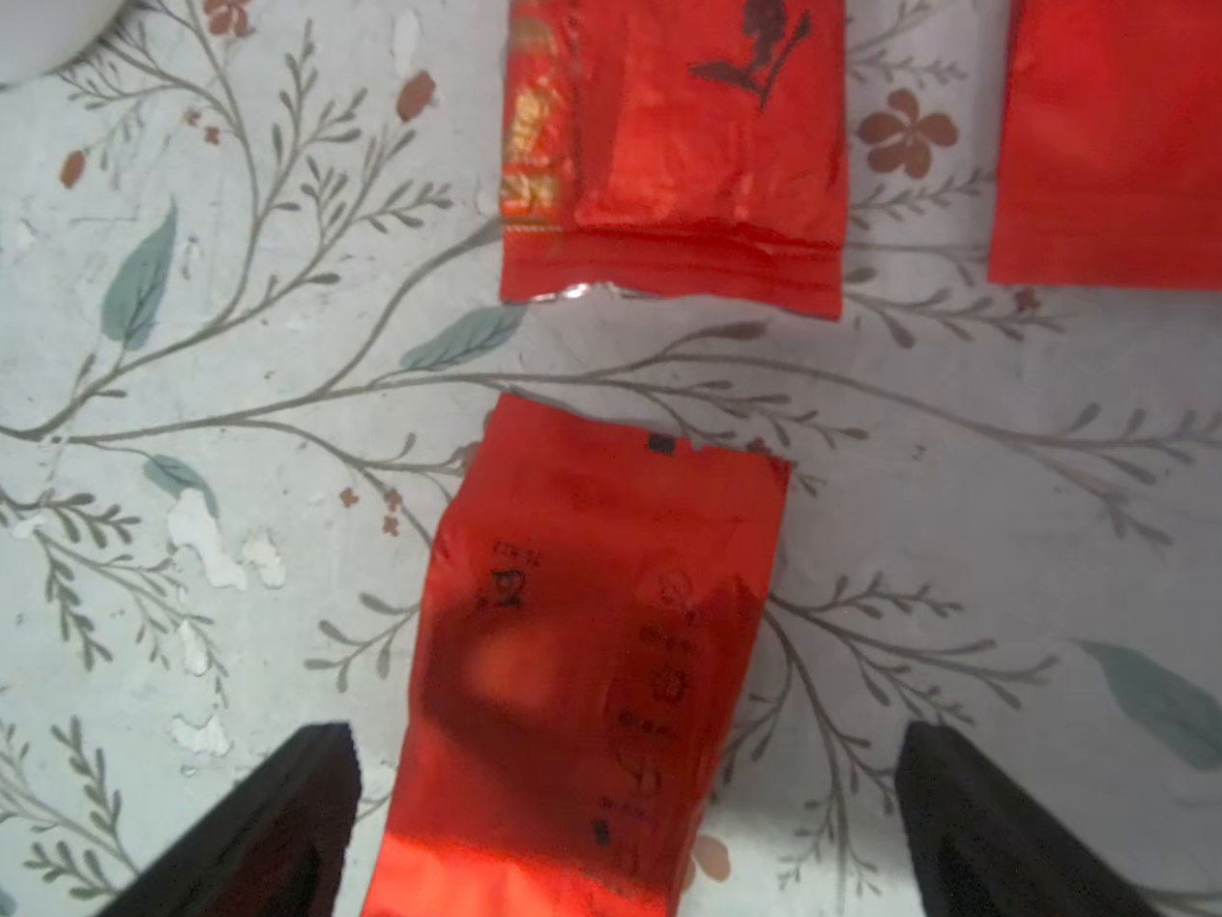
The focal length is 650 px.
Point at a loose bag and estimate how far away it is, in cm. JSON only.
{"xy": [588, 683], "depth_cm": 10.4}
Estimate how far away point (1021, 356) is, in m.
0.106
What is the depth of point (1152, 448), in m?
0.103
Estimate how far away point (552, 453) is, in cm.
11.5
